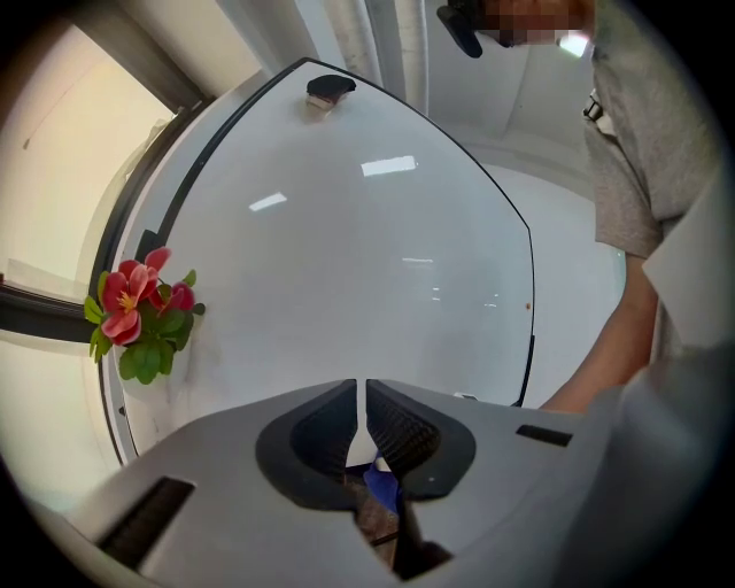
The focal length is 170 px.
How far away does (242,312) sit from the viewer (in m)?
0.187

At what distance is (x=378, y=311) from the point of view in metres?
0.267

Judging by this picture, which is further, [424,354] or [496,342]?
[496,342]

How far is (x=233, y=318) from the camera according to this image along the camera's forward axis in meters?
0.182

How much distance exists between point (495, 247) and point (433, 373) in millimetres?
443

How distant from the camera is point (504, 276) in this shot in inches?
19.19

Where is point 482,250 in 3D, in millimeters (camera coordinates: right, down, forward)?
(328, -120, 423)

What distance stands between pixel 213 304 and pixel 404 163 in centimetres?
41.7

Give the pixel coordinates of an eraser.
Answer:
(329, 91)

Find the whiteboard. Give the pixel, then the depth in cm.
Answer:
(369, 264), 26.3 cm

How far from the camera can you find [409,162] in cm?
31.6

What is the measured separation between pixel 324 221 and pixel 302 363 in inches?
7.90

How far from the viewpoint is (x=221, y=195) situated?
0.571 feet

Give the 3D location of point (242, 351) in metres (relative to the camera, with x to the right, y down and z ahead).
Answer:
(-0.153, 0.073, 0.184)

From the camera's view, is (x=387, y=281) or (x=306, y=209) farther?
(x=387, y=281)

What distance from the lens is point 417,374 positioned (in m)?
0.297

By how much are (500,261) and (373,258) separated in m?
0.476

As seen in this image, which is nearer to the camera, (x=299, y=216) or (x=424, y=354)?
(x=299, y=216)

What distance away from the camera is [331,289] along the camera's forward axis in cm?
23.6
